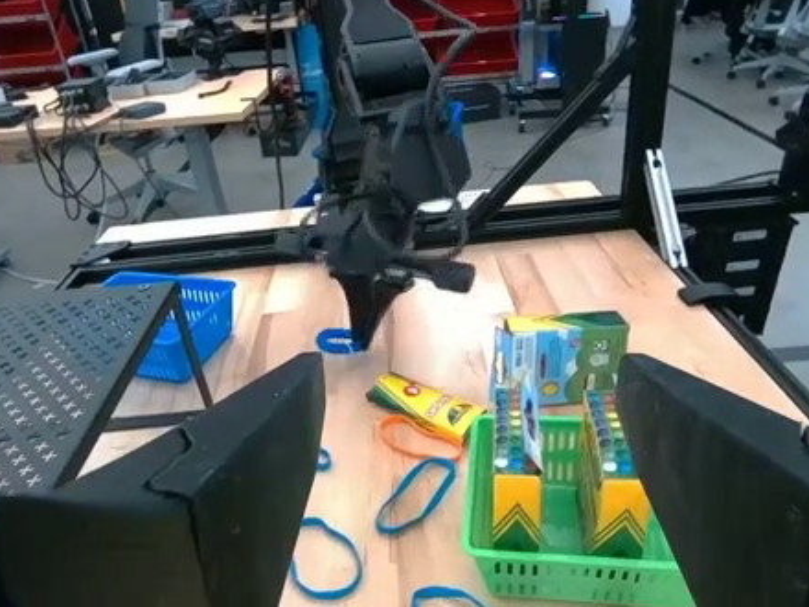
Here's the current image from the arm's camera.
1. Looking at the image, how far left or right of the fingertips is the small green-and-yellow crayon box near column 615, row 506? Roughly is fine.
right 95 millimeters
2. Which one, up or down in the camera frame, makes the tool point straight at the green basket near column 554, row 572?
down
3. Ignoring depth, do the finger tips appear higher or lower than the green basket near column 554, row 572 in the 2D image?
higher
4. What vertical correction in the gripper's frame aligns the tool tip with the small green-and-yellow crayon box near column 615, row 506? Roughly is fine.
down 172 millimeters
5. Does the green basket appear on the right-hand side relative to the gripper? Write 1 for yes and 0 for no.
1
